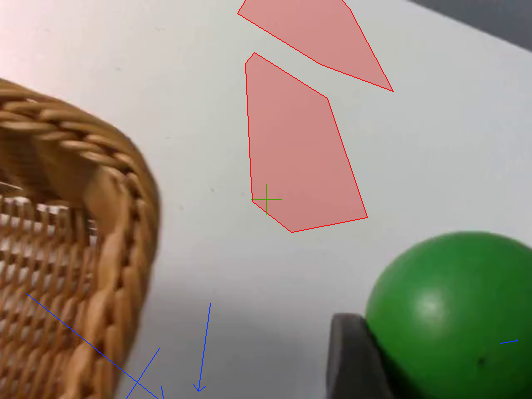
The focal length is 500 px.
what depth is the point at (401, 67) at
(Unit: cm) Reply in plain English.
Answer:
From the viewpoint of this photo, the point at (401, 67) is 33.2 cm away.
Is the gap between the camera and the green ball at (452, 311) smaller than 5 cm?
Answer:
nope
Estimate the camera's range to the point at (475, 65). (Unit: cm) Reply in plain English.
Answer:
From the lens, the point at (475, 65) is about 33.3 cm away.
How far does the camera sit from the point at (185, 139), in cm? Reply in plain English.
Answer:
The point at (185, 139) lies at roughly 32.0 cm from the camera.
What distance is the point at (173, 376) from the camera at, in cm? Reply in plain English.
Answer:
Relative to the camera, the point at (173, 376) sits at a depth of 28.7 cm.
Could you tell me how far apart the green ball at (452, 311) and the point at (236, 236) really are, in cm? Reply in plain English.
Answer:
The green ball at (452, 311) and the point at (236, 236) are 21.6 cm apart.
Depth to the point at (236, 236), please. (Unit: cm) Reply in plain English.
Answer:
In camera coordinates, the point at (236, 236) has a depth of 30.6 cm.
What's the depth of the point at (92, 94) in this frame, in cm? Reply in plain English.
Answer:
The depth of the point at (92, 94) is 32.7 cm.
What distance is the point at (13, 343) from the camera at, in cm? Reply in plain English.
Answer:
The scene depth at the point at (13, 343) is 27.8 cm.
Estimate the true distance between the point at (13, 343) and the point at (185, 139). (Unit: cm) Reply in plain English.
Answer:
The direct distance between the point at (13, 343) and the point at (185, 139) works out to 15.2 cm.
